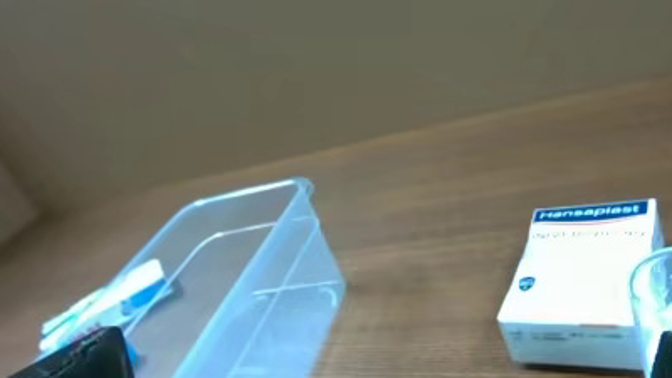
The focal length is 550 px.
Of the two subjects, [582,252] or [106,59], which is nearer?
[582,252]

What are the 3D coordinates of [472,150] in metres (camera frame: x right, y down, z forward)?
(0.144, -0.041, 0.558)

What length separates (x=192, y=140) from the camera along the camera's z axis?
82.8 cm

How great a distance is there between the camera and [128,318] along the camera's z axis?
22.08 inches

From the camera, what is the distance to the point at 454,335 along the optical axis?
355 mm

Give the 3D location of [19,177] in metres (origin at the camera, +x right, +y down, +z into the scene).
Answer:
(-0.554, -0.023, 1.039)

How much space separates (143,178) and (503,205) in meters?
0.645

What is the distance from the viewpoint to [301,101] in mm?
715

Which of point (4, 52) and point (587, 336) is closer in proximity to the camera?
point (587, 336)

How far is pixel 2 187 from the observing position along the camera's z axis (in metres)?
1.017

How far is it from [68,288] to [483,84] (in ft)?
1.812

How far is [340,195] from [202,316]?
186mm

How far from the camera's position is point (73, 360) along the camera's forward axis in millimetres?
85

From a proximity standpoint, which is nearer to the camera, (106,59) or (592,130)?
(592,130)

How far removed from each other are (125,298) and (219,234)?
14.5 cm

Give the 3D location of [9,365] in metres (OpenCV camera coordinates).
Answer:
(-0.324, 0.175, 0.602)

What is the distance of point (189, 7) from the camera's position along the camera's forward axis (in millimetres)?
698

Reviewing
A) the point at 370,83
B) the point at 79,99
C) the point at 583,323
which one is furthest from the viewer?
the point at 79,99

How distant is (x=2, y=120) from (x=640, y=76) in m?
0.968

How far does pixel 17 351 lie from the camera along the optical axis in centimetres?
61.9

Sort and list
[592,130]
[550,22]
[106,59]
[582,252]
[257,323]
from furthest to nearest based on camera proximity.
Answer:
[106,59] > [550,22] > [592,130] > [257,323] > [582,252]

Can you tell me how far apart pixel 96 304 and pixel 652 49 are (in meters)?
0.603

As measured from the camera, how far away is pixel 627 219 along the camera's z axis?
1.021 ft
